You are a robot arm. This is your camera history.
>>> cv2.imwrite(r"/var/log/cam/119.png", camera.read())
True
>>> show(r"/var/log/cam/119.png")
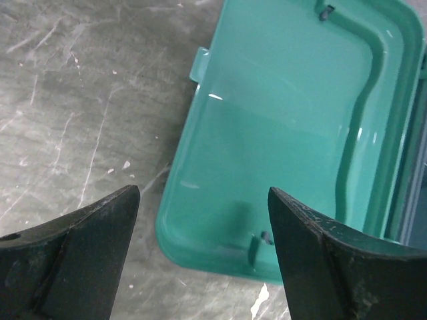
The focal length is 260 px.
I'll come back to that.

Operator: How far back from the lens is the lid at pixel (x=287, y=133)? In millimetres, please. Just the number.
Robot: 185
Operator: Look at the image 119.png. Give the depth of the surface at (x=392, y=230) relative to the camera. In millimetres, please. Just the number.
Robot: 184
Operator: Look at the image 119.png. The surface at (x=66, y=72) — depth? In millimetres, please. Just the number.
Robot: 183
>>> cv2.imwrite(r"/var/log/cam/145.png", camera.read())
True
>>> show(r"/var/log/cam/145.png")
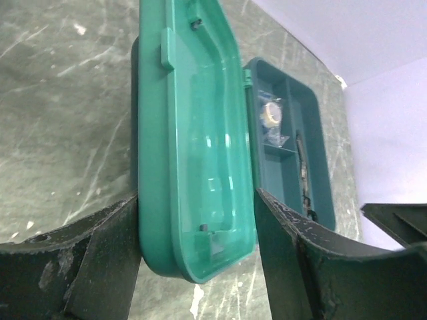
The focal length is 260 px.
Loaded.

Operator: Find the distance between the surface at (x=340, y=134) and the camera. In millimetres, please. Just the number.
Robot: 776
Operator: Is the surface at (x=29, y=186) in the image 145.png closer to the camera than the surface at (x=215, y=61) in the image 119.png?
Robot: no
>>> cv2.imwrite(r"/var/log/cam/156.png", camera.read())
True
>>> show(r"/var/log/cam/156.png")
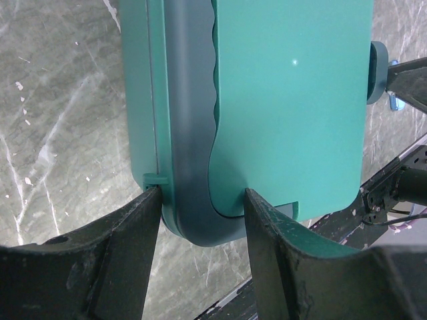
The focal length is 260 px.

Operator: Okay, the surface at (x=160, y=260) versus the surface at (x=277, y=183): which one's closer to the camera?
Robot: surface at (x=277, y=183)
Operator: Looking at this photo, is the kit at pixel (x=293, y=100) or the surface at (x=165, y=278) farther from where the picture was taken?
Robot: surface at (x=165, y=278)
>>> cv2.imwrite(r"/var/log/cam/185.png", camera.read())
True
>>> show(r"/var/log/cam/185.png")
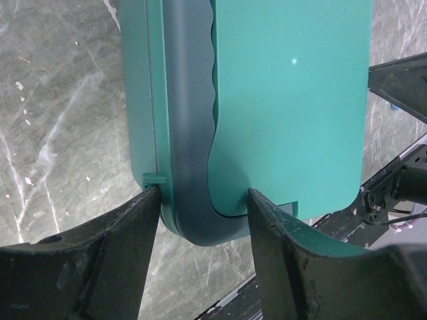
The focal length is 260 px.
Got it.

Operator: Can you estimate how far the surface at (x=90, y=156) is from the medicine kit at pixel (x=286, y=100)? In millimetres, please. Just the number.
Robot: 192
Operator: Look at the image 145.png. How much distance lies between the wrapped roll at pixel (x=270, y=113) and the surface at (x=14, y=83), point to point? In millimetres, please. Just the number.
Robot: 266
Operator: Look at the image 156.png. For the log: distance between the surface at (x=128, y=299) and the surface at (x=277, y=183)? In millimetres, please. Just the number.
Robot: 105
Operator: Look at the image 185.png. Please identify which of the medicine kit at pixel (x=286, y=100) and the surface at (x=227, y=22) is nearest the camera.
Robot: surface at (x=227, y=22)
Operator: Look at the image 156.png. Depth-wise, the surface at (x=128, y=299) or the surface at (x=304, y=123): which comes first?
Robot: surface at (x=128, y=299)
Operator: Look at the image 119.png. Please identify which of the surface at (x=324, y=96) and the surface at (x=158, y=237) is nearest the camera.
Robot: surface at (x=158, y=237)
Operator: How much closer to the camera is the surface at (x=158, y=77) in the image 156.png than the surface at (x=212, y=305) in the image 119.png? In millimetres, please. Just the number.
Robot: 128
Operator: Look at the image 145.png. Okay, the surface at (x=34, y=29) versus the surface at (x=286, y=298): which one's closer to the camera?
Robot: surface at (x=286, y=298)
